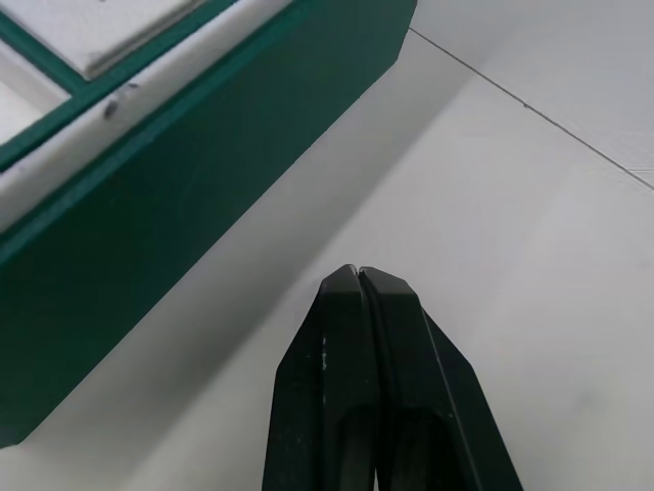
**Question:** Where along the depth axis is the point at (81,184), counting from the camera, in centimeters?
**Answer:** Close to 6.9 centimeters.

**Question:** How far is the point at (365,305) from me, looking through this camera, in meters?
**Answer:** The camera is 0.073 meters from the point at (365,305).

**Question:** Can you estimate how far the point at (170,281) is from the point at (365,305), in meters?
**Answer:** It comes to 0.069 meters.

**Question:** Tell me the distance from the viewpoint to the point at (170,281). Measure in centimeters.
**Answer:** 11.7 centimeters from the camera.

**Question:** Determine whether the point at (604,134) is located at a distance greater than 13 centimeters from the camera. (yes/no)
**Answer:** Yes.

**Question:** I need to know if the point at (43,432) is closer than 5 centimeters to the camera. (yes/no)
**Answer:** No.

